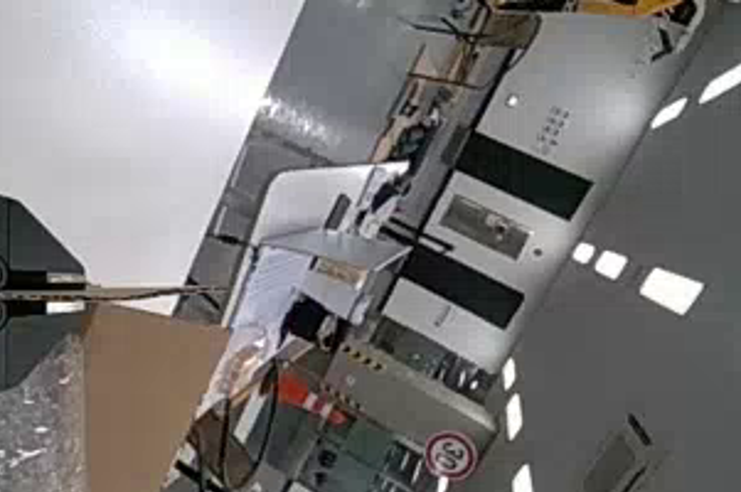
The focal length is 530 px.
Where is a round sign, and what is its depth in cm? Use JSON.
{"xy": [451, 453], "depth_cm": 480.8}
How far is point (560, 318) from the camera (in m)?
7.885
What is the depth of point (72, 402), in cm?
20.0
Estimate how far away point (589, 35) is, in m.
8.756
